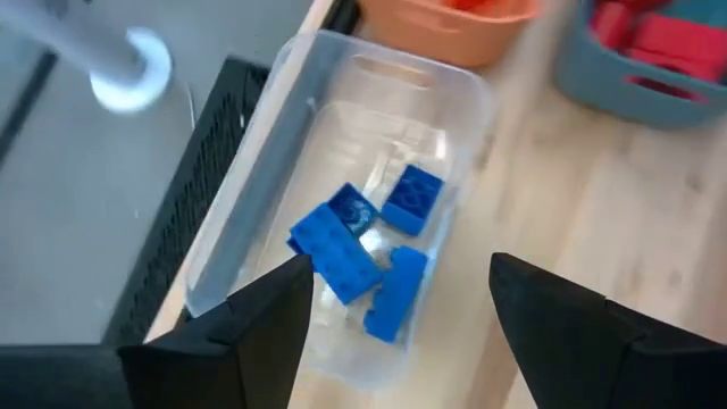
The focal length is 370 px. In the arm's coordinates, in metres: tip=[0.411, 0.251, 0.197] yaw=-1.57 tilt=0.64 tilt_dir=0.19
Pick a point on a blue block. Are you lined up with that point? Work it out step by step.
Blue block: pixel (394, 297)
Where the gripper would land if lowered straight down: (411, 295)
Offset right in the picture ≈ -0.011 m
Offset up in the picture ≈ -0.001 m
Picture right, in the arm's axes = (cos(yaw), sin(yaw)) = (cos(-1.57), sin(-1.57)) = (0.001, -1.000)
Picture up, in the arm's axes = (-sin(yaw), cos(yaw)) = (1.000, 0.001)
Move = offset right × picture right + offset up × picture up = -0.011 × (0.001, -1.000) + (-0.001) × (1.000, 0.001) = (-0.001, 0.011) m
Goal = tip + move = (0.411, 0.251) + (-0.001, 0.011) = (0.410, 0.262) m
Distance to move = √((-0.001)² + 0.011²) = 0.011 m
Lined up (within 0.02 m)? 0.011 < 0.02, so yes
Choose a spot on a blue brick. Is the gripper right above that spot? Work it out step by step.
Blue brick: pixel (347, 267)
Where the gripper would land if lowered straight down: (411, 295)
Offset right in the picture ≈ -0.041 m
Offset up in the picture ≈ 0.017 m
Picture right, in the arm's axes = (cos(yaw), sin(yaw)) = (cos(-1.57), sin(-1.57)) = (0.001, -1.000)
Picture up, in the arm's axes = (-sin(yaw), cos(yaw)) = (1.000, 0.001)
Move = offset right × picture right + offset up × picture up = -0.041 × (0.001, -1.000) + 0.017 × (1.000, 0.001) = (0.017, 0.041) m
Goal = tip + move = (0.411, 0.251) + (0.017, 0.041) = (0.428, 0.292) m
Distance to move = √(0.017² + 0.041²) = 0.044 m
Lined up (within 0.02 m)? 0.044 ≥ 0.02, so no
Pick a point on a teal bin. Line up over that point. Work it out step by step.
Teal bin: pixel (648, 94)
Where the gripper would land if lowered straight down: (411, 295)
Offset right in the picture ≈ 0.161 m
Offset up in the picture ≈ 0.128 m
Picture right, in the arm's axes = (cos(yaw), sin(yaw)) = (cos(-1.57), sin(-1.57)) = (0.001, -1.000)
Picture up, in the arm's axes = (-sin(yaw), cos(yaw)) = (1.000, 0.001)
Move = offset right × picture right + offset up × picture up = 0.161 × (0.001, -1.000) + 0.128 × (1.000, 0.001) = (0.128, -0.161) m
Goal = tip + move = (0.411, 0.251) + (0.128, -0.161) = (0.539, 0.090) m
Distance to move = √(0.128² + (-0.161)²) = 0.206 m
Lined up before the move (within 0.02 m)? 0.206 ≥ 0.02, so no
